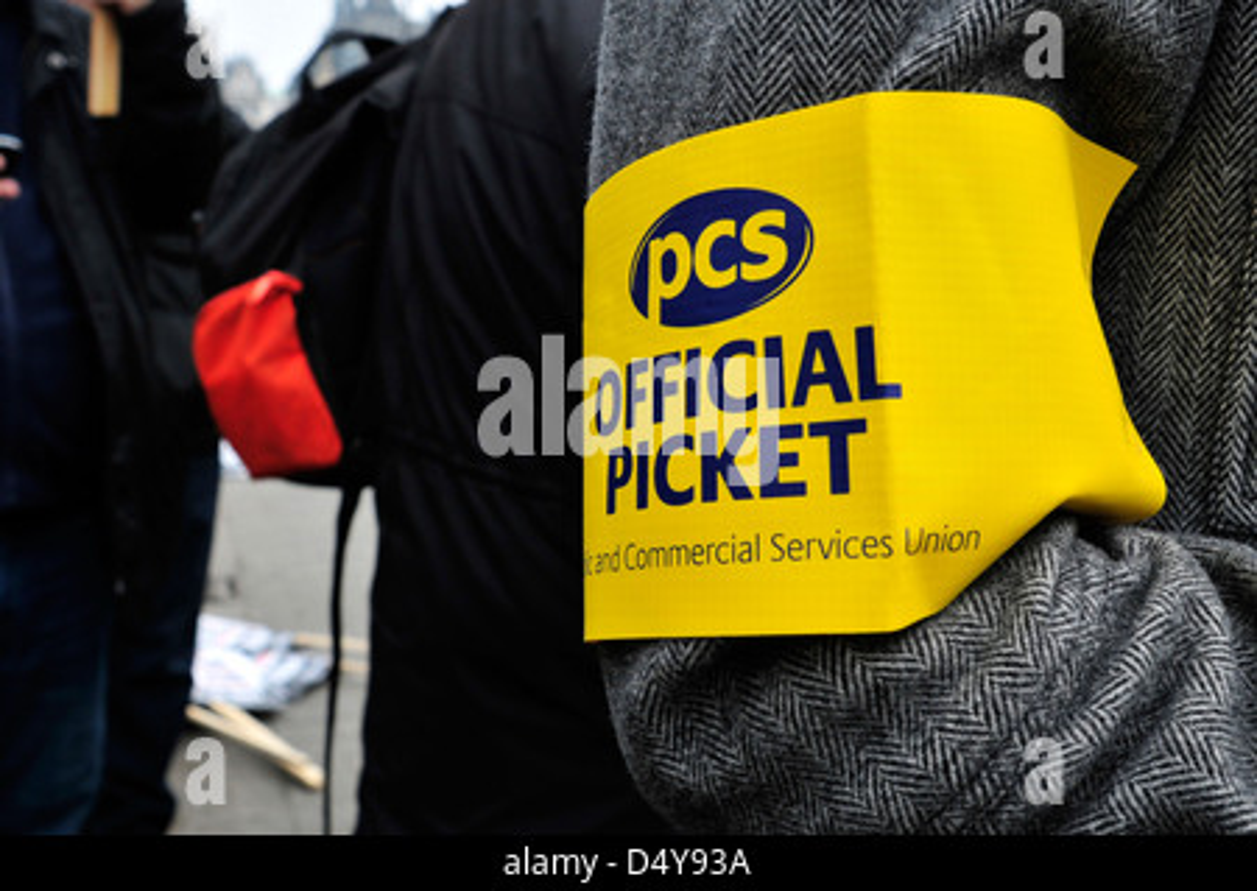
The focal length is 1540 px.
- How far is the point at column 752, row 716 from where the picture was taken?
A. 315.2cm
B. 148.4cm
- B
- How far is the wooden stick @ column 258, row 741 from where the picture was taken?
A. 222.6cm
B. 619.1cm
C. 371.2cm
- C
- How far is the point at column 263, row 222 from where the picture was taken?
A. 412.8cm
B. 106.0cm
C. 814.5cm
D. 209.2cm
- D
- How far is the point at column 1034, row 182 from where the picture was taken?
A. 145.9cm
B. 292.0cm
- A
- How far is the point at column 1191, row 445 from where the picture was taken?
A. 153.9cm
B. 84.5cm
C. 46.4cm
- A
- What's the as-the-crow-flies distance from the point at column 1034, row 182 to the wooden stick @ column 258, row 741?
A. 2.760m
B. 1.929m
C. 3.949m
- A
